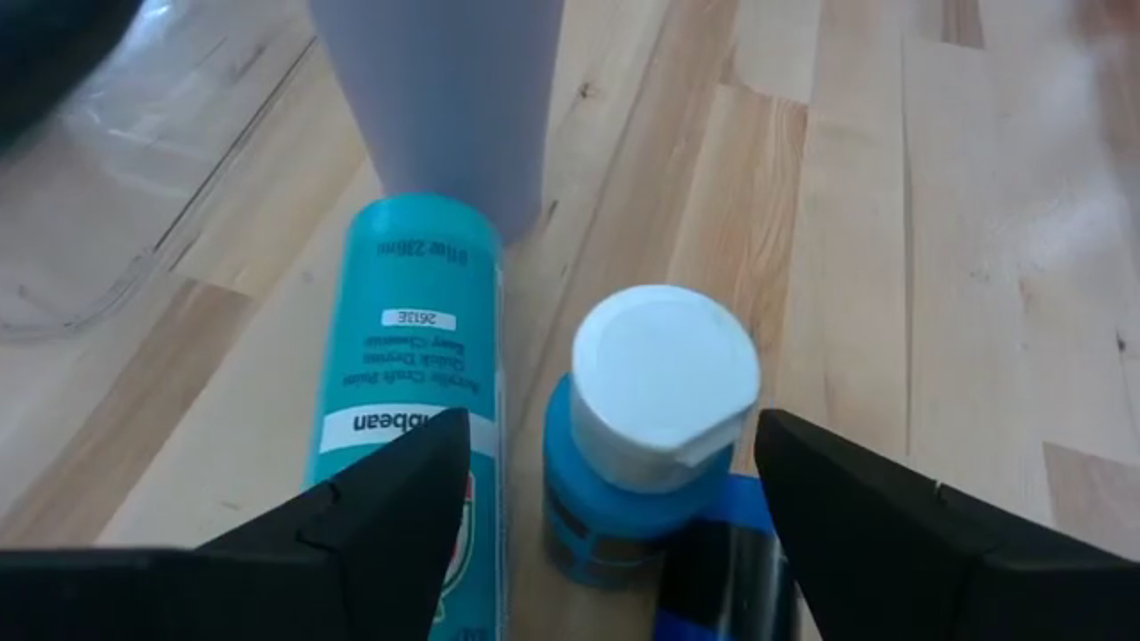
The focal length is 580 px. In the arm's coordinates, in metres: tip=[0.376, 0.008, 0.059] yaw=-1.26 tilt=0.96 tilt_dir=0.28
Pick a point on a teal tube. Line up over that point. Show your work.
Teal tube: pixel (414, 337)
Where the gripper would land: (627, 427)
Gap right in the image ≈ -0.048 m
Gap up in the image ≈ 0.031 m
Image right, in the arm's axes = (cos(yaw), sin(yaw)) = (cos(-1.26), sin(-1.26)) = (0.306, -0.952)
Image up, in the arm's axes = (-sin(yaw), cos(yaw)) = (0.952, 0.306)
Move = gap right × image right + gap up × image up = -0.048 × (0.306, -0.952) + 0.031 × (0.952, 0.306) = (0.015, 0.055) m
New position = tip + move = (0.376, 0.008) + (0.015, 0.055) = (0.391, 0.063) m
Length of the move = √(0.015² + 0.055²) = 0.057 m
Lined up already (within 0.02 m)? 0.057 ≥ 0.02, so no
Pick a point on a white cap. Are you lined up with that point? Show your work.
White cap: pixel (667, 364)
Where the gripper would land: (627, 427)
Gap right in the image ≈ 0.003 m
Gap up in the image ≈ -0.005 m, ignoring height (the point only appears above the landing spot because of the viewpoint)
Image right, in the arm's axes = (cos(yaw), sin(yaw)) = (cos(-1.26), sin(-1.26)) = (0.306, -0.952)
Image up, in the arm's axes = (-sin(yaw), cos(yaw)) = (0.952, 0.306)
Move = gap right × image right + gap up × image up = 0.003 × (0.306, -0.952) + (-0.005) × (0.952, 0.306) = (-0.004, -0.004) m
New position = tip + move = (0.376, 0.008) + (-0.004, -0.004) = (0.372, 0.004) m
Length of the move = √((-0.004)² + (-0.004)²) = 0.006 m
Lined up (within 0.02 m)? 0.006 < 0.02, so yes
